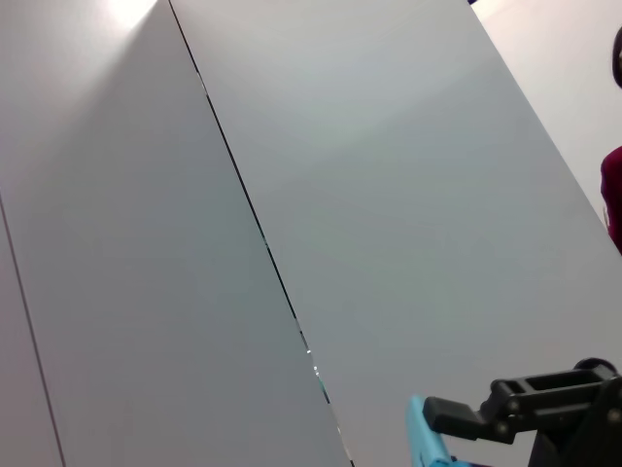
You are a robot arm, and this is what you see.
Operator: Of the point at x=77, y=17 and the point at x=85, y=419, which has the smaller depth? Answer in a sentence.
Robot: Pretty sure it's the point at x=85, y=419.
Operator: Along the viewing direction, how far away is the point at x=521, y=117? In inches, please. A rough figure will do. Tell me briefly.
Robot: Close to 30 in.
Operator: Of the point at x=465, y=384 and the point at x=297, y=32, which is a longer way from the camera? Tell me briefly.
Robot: Probably the point at x=297, y=32.
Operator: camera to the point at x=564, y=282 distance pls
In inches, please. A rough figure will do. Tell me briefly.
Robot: Maybe 27 in.
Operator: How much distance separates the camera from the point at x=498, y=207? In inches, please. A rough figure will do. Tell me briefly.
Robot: 29 in.
